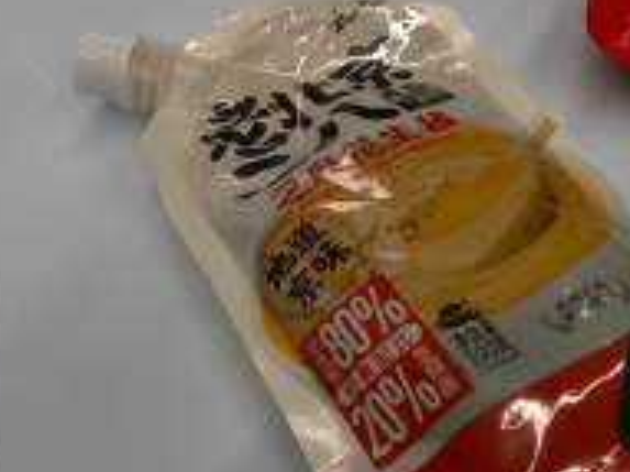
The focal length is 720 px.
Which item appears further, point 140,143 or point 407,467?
point 140,143

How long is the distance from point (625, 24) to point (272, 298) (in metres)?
0.106

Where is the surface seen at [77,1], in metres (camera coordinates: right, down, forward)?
(-0.081, -0.079, 0.238)

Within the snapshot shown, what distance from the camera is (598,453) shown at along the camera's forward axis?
0.383ft

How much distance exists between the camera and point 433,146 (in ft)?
0.538

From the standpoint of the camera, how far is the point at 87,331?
0.532ft

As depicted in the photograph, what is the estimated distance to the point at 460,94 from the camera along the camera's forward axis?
0.183 m

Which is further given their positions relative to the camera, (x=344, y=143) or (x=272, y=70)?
(x=272, y=70)

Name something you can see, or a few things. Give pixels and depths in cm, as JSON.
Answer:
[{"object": "pouch", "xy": [400, 285], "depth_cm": 13.9}]

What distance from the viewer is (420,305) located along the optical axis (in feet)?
0.443

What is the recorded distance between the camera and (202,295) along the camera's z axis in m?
0.165

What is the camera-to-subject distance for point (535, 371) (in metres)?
0.124

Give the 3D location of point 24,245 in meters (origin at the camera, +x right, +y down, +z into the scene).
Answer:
(-0.076, 0.002, 0.179)

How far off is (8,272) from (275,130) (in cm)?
7.8

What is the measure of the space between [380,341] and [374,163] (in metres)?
0.046

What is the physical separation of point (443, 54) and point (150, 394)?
116mm

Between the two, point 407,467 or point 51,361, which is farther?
point 51,361

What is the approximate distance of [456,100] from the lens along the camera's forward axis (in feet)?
0.587
